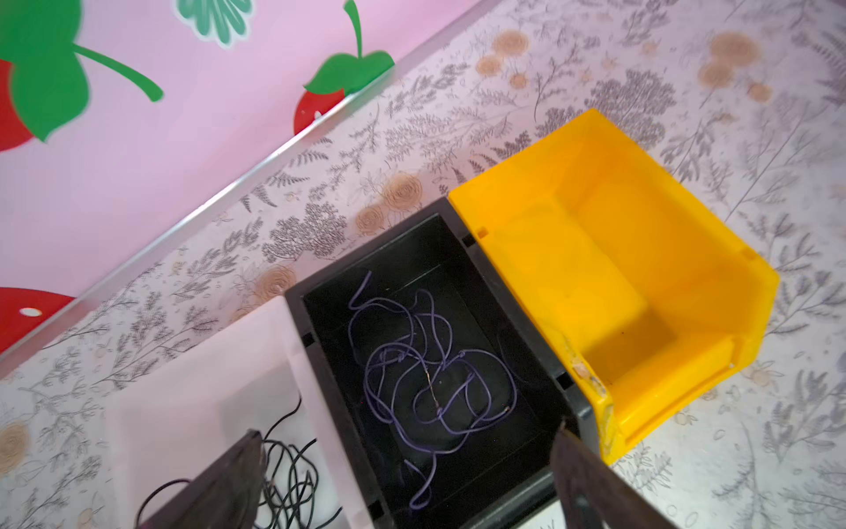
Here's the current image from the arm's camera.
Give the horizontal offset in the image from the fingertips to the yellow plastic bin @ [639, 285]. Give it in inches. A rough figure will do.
7 in right
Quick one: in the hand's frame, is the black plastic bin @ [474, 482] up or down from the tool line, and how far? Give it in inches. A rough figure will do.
5 in down
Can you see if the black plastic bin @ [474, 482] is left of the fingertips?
Nope
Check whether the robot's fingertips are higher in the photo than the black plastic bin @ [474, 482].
Yep
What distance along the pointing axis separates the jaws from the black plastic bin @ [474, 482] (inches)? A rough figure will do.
2 in
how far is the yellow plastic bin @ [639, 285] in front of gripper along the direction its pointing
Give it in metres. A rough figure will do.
0.13 m
